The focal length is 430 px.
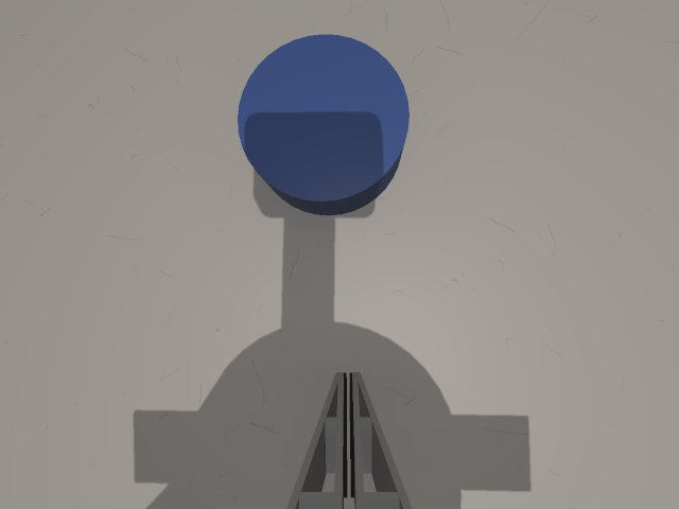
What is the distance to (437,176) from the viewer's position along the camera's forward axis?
0.161 meters

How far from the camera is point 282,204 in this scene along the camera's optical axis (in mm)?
164

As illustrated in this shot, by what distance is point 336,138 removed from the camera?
138mm

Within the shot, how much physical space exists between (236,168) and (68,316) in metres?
0.085

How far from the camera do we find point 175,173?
16.7 cm

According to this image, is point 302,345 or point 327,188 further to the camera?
point 302,345

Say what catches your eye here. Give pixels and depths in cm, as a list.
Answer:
- cap [325, 123]: 13.9 cm

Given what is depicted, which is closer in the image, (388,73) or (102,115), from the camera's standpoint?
(388,73)

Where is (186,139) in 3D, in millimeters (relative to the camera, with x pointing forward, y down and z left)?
(168, -45, 60)

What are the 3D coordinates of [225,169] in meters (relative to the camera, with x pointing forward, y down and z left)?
(0.166, -0.033, 0.044)

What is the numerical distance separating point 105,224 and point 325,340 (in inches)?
3.78

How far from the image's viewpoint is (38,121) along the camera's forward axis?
17.3 centimetres

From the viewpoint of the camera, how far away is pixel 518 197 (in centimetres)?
15.9

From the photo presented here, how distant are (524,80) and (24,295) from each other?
0.208 meters

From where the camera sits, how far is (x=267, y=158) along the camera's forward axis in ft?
0.455

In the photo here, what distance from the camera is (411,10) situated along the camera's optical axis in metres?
0.168

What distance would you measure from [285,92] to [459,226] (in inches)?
3.04
